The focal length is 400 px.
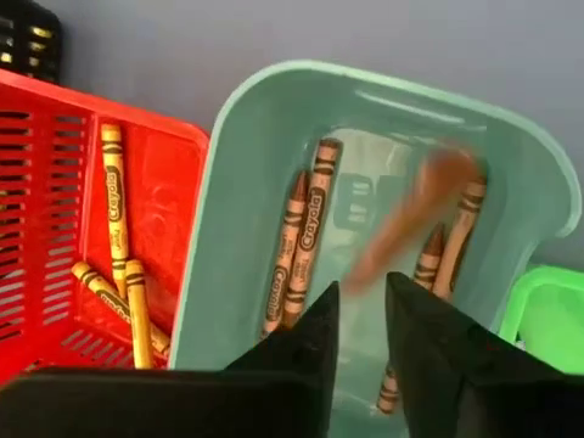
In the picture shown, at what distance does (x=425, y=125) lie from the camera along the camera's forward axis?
14.1cm

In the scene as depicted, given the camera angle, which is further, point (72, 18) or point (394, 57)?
point (72, 18)

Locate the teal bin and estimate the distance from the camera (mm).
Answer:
(286, 110), 136 mm

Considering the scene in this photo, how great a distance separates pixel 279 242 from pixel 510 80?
0.372ft

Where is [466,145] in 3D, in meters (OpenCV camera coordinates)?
(0.066, -0.028, 0.144)

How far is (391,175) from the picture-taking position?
160 mm

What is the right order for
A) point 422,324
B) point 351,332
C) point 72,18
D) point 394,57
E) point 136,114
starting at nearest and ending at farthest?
point 422,324 → point 136,114 → point 394,57 → point 351,332 → point 72,18

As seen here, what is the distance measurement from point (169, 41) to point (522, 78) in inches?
5.99

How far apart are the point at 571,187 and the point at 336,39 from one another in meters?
0.108

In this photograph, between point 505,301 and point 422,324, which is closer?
point 422,324

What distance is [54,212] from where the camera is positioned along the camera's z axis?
8.05 inches

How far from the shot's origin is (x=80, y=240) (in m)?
0.222

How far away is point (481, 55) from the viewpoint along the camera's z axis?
14.4cm

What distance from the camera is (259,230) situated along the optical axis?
0.170 meters

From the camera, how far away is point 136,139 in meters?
0.199

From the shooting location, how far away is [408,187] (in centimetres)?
15.9

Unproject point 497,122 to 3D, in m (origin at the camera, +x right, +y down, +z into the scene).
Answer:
(0.053, -0.025, 0.098)

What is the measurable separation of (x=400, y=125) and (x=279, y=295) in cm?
9.1
